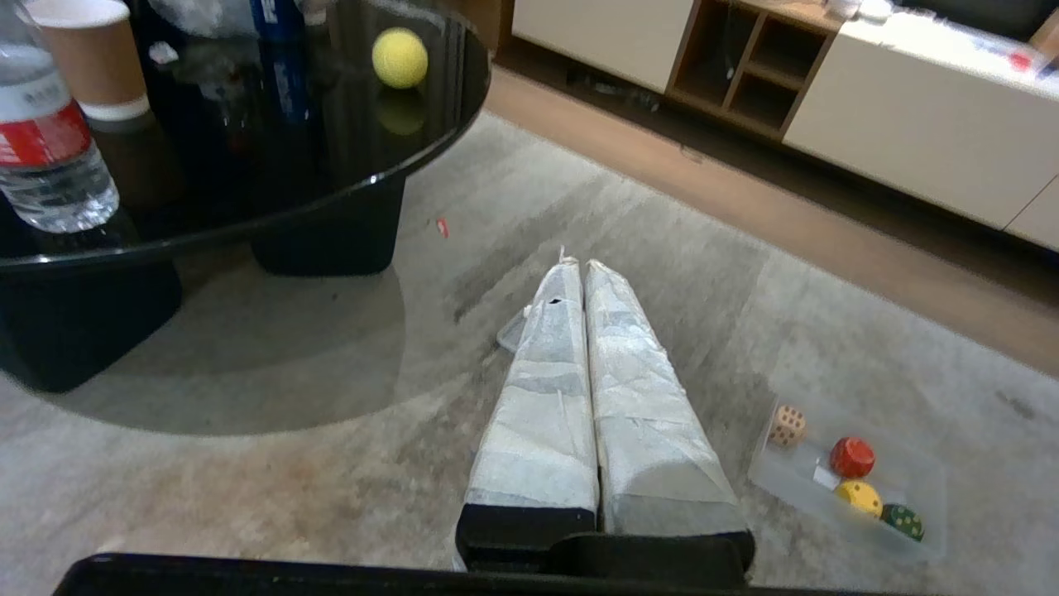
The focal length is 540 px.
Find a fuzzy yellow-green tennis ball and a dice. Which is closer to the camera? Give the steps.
Fuzzy yellow-green tennis ball: at (399, 50), depth: about 66.0 cm
Dice: at (850, 454), depth: about 87.2 cm
Comparison: 66.0 < 87.2
Closer: fuzzy yellow-green tennis ball
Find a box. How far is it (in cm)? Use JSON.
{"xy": [792, 473], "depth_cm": 85.7}
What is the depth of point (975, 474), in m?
0.92
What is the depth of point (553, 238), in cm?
121.5
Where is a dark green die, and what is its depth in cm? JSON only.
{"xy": [898, 516], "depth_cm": 81.0}
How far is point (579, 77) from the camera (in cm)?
189.4
